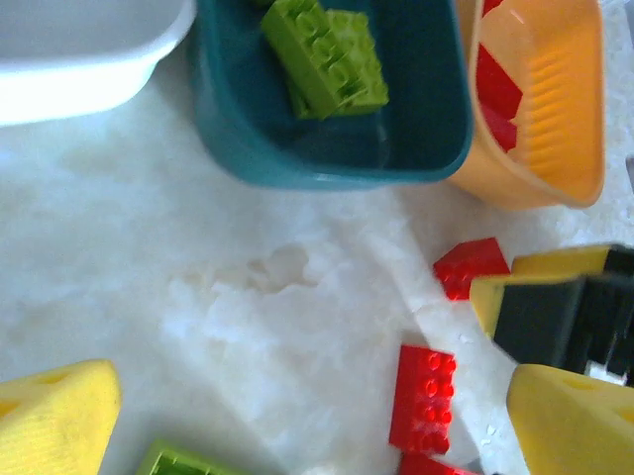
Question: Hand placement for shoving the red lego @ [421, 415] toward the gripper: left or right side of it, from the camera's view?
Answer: right

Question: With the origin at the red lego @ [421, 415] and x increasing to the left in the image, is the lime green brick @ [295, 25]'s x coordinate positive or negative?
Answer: positive

